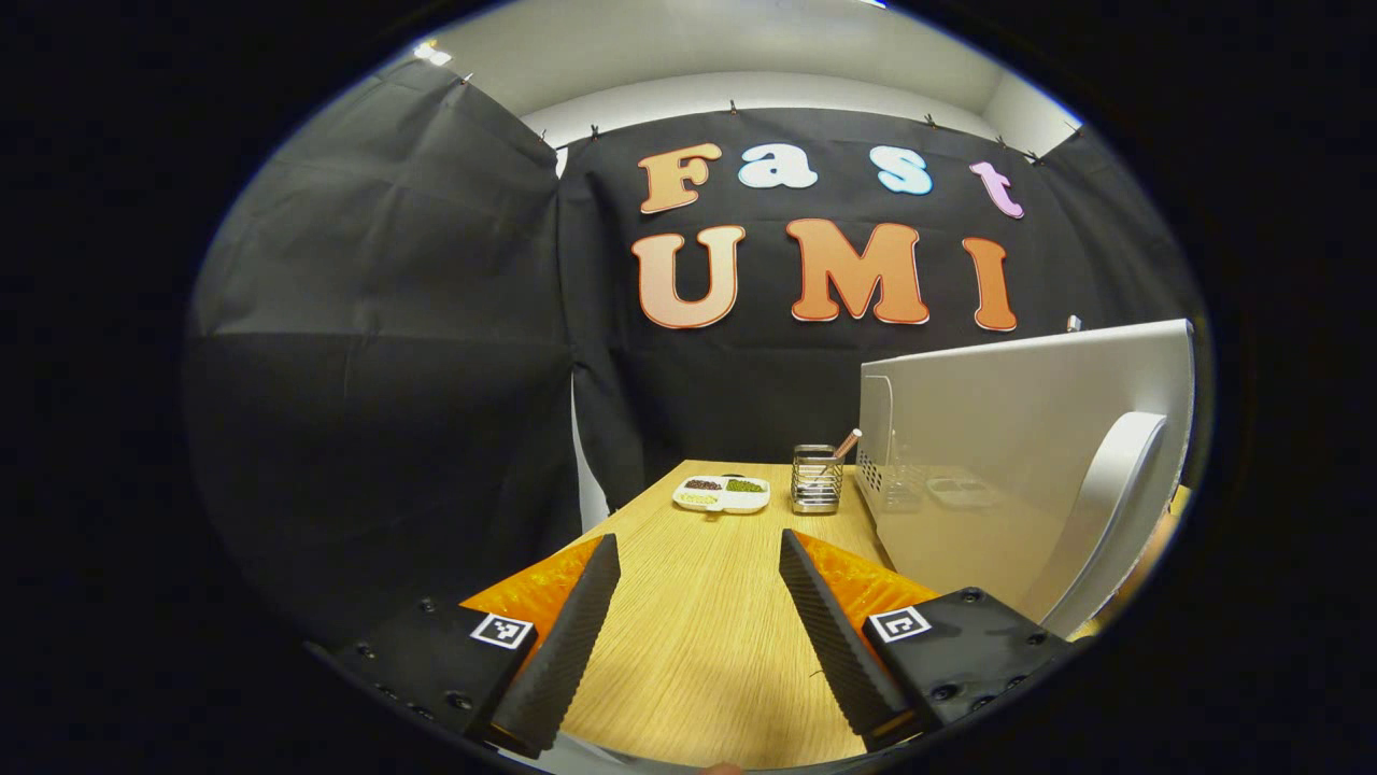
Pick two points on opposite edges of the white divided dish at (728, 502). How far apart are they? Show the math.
True size ≈ 16.8 cm
Opposite edges: (674, 492), (769, 496)
Size in the image = sqrt((769 - 674)^2 + (496 - 492)^2) = 95 px
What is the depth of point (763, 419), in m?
0.898
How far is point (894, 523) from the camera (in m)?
0.311
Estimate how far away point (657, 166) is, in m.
0.907
